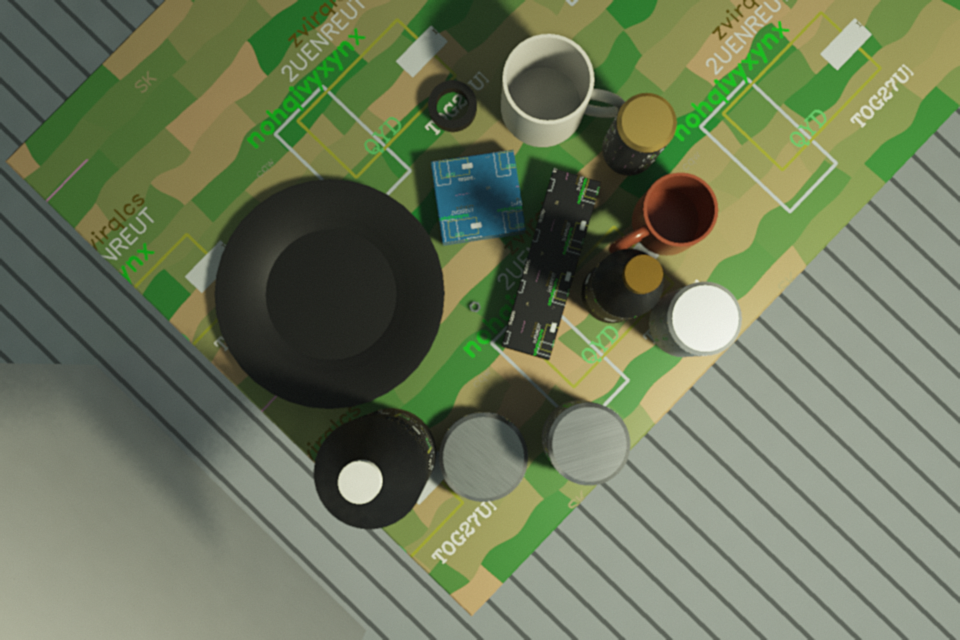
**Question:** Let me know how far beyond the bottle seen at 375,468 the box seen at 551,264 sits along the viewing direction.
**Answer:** ~0.276 metres.

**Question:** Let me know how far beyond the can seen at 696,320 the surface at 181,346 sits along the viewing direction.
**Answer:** ~1.038 metres.

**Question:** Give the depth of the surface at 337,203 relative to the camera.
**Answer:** ~1.160 metres.

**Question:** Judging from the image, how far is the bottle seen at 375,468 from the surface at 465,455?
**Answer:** ~0.279 metres.

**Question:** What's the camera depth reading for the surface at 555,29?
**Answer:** ~1.179 metres.

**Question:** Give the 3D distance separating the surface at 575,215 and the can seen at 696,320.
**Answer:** ~0.167 metres.

